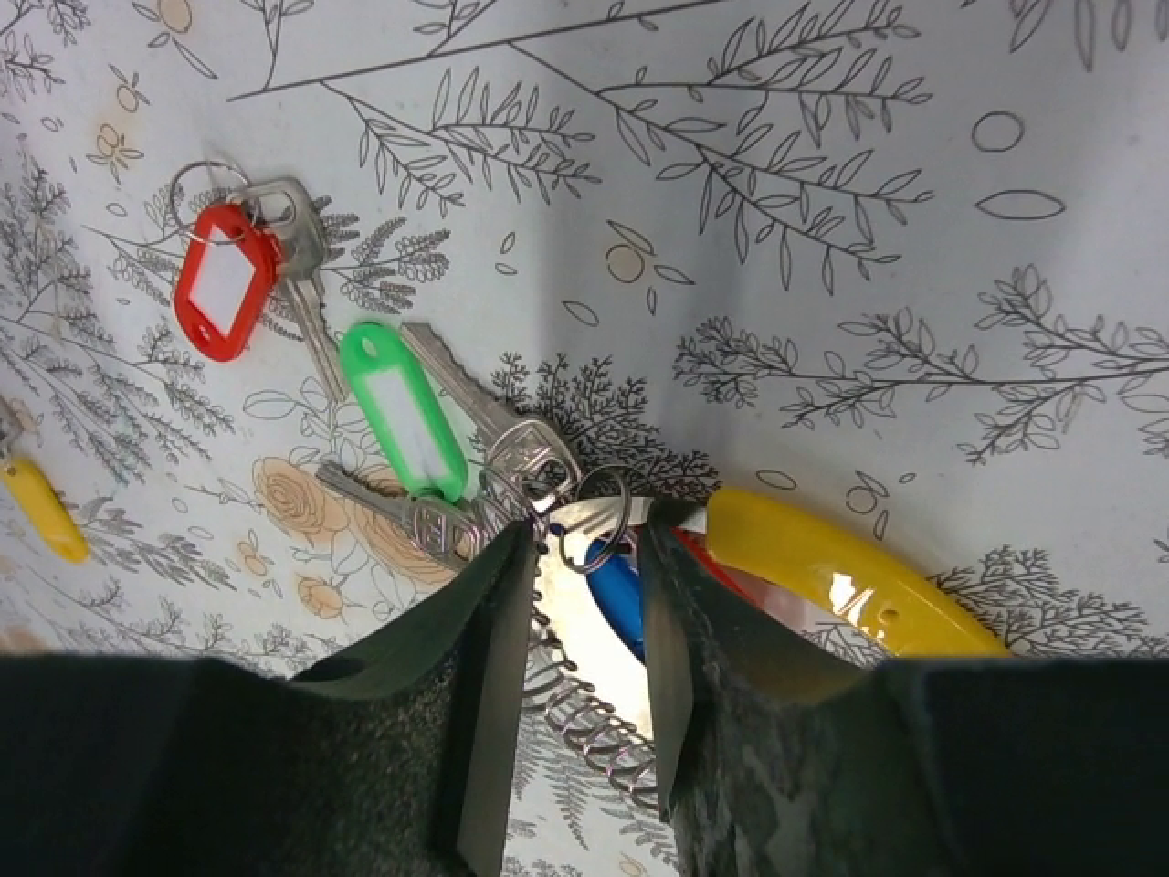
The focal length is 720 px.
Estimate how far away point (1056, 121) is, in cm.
9.9
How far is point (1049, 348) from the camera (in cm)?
11.3
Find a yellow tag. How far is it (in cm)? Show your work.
Location: (33, 494)
Opposite edges: (11, 461), (81, 561)
Size in the image = sqrt((81 - 11)^2 + (561 - 461)^2) = 122 px
Actual size: about 4.6 cm
Distance from the camera = focal length * actual size / size in the image = 720 * 4.6 / 122 = 27.1 cm
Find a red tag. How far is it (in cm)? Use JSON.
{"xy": [225, 278], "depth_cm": 17.2}
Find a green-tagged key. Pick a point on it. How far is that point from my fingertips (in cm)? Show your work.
Where the fingertips would meet: at (587, 536), depth: about 14.9 cm
Green-tagged key: at (388, 379), depth: about 16.9 cm
Forward = object depth - fingertip depth = 16.9 - 14.9 = 2.0 cm
Right of the fingertips: about -4.7 cm
Down from the fingertips: about -3.5 cm
Total distance = sqrt(forward^2 + right^2 + down^2) = sqrt(2.0^2 + (-4.7)^2 + (-3.5)^2) = 6.2 cm
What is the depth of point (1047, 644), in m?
0.138
